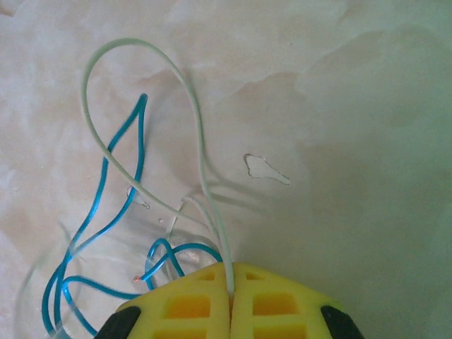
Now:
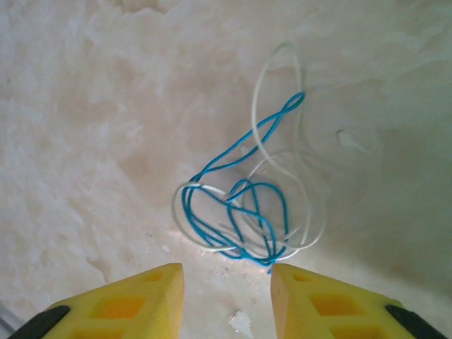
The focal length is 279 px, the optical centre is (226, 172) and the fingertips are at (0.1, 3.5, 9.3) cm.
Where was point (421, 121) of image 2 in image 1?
[357, 129]
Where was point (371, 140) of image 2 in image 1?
[291, 164]
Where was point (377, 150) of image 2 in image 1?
[302, 179]
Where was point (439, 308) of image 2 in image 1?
out of view
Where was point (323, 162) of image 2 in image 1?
[234, 203]
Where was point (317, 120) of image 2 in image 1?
[217, 142]
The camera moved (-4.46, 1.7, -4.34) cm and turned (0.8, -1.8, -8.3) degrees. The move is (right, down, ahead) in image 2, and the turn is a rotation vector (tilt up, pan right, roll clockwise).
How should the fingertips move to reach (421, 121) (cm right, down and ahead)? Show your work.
Same point in image 1: (357, 129)
Lens distortion: small
Corrected for the turn = (357, 129) rotated by (-0.8, 1.8, 8.3) degrees = (372, 153)
Parallax in x = 372 - 421 = -49 px
Pixels from centre = 372 - 226 = 146 px
Depth = (focal length * move right - pixels from centre * move ahead) / parallax = (279 * (-4.46) - 146 * (-4.34)) / (-49) = (-1244.34 - (-633.64)) / (-49) = -610.7 / (-49) = 12.5 cm
Right of the camera = (x - centre x) * depth / focal length = (421 - 226) * 12.5 / 279 = 8.7 cm
Down from the camera = (y - centre y) * depth / focal length = (121 - 172) * 12.5 / 279 = -2.3 cm
From the fingertips = (right, down, depth) - fingertips = (8.7, -2.3, 12.5) - (0.1, 3.5, 9.3) = (8.6, -5.8, 3.2) cm
Between the fingers? no
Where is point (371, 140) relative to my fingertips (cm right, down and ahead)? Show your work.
Same point in image 1: (291, 164)
Lens distortion: small
Corrected for the turn = (291, 164) rotated by (-0.8, 1.8, 8.3) degrees = (300, 178)
Parallax in x = 300 - 371 = -71 px
Pixels from centre = 300 - 226 = 74 px
Depth = (focal length * move right - pixels from centre * move ahead) / parallax = (279 * (-4.46) - 74 * (-4.34)) / (-71) = (-1244.34 - (-321.16)) / (-71) = -923.18 / (-71) = 13.0 cm
Right of the camera = (x - centre x) * depth / focal length = (371 - 226) * 13.0 / 279 = 6.8 cm
Down from the camera = (y - centre y) * depth / focal length = (140 - 172) * 13.0 / 279 = -1.5 cm
From the fingertips = (right, down, depth) - fingertips = (6.8, -1.5, 13.0) - (0.1, 3.5, 9.3) = (6.7, -5.0, 3.7) cm
Between the fingers? no
